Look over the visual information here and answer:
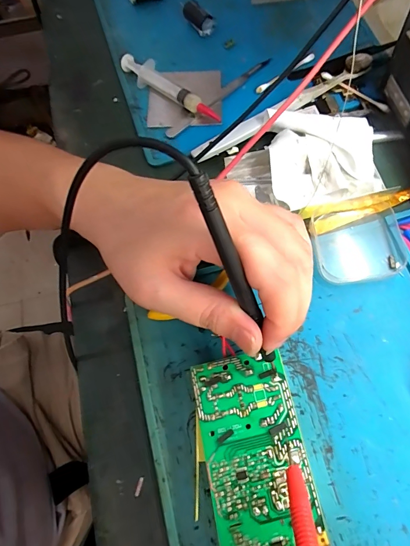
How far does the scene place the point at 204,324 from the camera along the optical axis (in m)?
0.170

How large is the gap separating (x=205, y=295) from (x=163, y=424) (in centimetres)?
10.7

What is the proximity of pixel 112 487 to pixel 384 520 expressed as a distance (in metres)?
0.165

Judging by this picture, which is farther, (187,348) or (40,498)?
(40,498)

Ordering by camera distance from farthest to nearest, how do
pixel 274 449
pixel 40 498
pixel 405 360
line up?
1. pixel 40 498
2. pixel 405 360
3. pixel 274 449

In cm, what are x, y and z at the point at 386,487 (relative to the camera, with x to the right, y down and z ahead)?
(11.2, 13.2, 18.9)

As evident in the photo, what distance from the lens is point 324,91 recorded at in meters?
0.305

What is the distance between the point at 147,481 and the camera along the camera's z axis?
0.212 m

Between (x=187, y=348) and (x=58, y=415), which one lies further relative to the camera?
(x=58, y=415)

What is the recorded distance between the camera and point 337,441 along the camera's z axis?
0.203 m

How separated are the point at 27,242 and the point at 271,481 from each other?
1220 mm

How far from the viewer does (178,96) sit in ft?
1.031

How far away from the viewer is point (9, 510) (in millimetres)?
314

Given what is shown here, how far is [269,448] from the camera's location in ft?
0.616

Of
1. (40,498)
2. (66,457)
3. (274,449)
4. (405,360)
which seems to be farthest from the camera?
(66,457)

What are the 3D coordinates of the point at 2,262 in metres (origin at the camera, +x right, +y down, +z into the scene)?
(-0.635, -0.023, 1.206)

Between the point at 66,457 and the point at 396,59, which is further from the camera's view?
the point at 66,457

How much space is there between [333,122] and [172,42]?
0.194m

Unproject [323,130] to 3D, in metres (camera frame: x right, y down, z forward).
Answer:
(0.102, -0.117, 0.281)

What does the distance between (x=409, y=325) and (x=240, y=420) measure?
0.134 m

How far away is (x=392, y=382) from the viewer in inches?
8.31

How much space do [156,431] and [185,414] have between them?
0.067 feet

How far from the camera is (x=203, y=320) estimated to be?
0.168 metres
